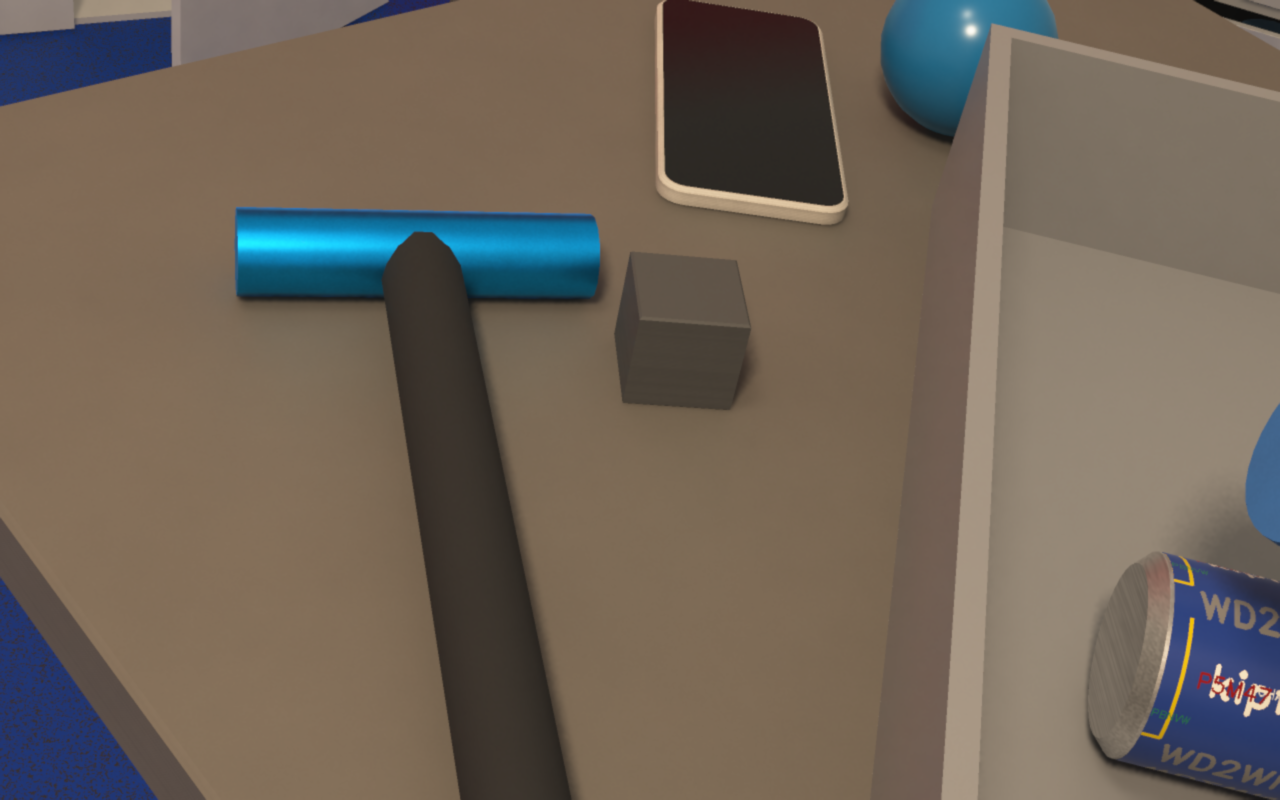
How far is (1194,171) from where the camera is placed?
1.996 feet

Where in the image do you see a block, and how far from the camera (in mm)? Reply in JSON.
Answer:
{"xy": [681, 331], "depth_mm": 514}

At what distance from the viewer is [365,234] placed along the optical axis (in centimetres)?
53.2

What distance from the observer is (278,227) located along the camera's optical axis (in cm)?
52.6

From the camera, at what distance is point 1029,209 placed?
0.629 m

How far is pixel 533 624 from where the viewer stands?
431mm

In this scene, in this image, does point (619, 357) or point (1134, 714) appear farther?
point (619, 357)

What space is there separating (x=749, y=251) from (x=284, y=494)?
7.80 inches

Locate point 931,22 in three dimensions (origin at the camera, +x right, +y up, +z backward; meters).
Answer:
(0.106, 0.138, -0.643)

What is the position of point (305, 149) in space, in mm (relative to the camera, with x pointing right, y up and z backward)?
(-115, 86, -605)

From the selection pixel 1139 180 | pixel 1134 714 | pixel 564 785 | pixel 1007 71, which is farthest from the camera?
pixel 1139 180

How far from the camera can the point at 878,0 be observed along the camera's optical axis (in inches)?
30.09

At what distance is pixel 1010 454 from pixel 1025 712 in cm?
10.3

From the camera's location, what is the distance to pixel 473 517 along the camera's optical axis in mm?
447

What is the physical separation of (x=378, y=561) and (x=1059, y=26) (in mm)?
450

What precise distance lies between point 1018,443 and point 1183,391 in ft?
0.238

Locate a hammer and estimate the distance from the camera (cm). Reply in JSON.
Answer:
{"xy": [450, 440], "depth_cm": 46.8}

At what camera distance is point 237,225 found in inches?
20.59

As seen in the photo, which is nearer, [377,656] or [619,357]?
[377,656]
